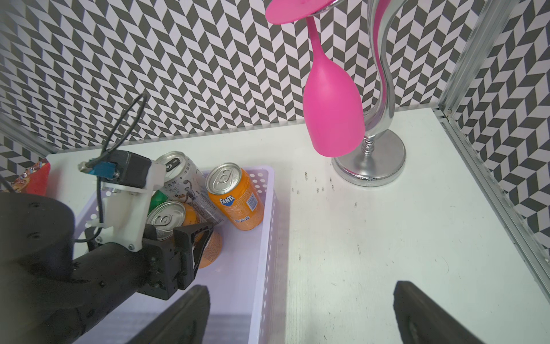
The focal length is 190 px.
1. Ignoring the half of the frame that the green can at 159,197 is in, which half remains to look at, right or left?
Right.
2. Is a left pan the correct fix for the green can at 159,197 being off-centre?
Yes.
